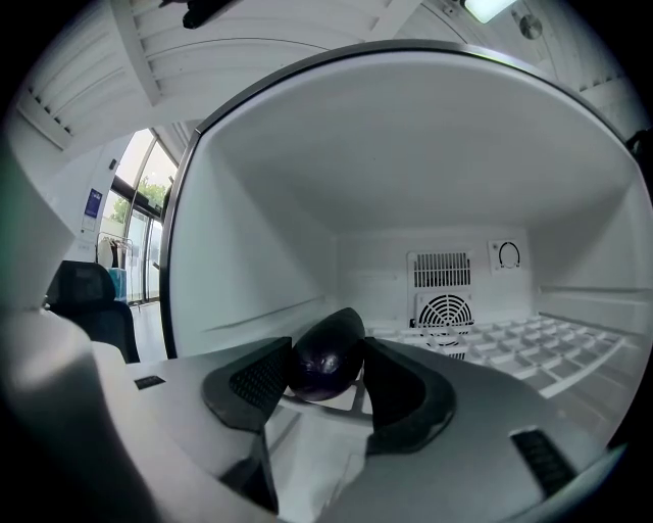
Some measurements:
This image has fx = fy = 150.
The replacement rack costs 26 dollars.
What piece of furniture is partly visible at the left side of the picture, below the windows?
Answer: A black chair
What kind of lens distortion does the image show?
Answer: Wide-angle fisheye distortion
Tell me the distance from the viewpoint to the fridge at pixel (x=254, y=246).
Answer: 101 millimetres.
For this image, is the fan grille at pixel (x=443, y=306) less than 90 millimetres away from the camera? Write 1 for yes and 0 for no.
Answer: 0
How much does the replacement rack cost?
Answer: 26 dollars
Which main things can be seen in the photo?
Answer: Gripper, eggplant, fridge interior, wire rack, vents, chair, windows
